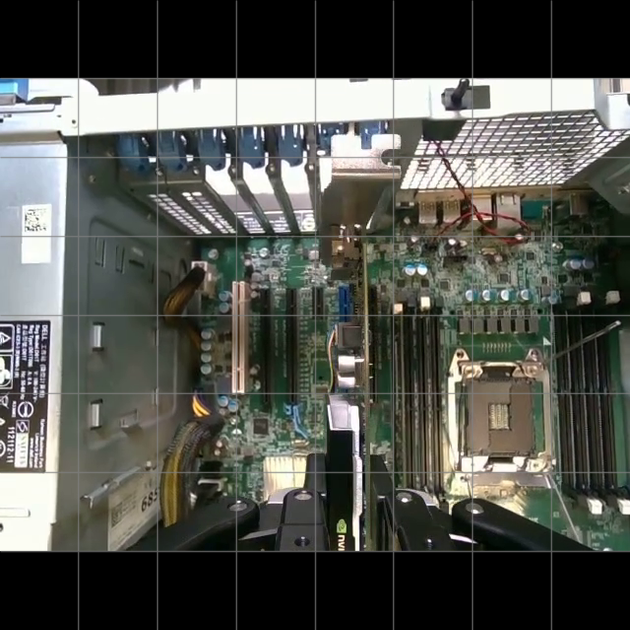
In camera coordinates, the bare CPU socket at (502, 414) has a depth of twenty-nine centimetres.
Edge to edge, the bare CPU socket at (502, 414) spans five centimetres.
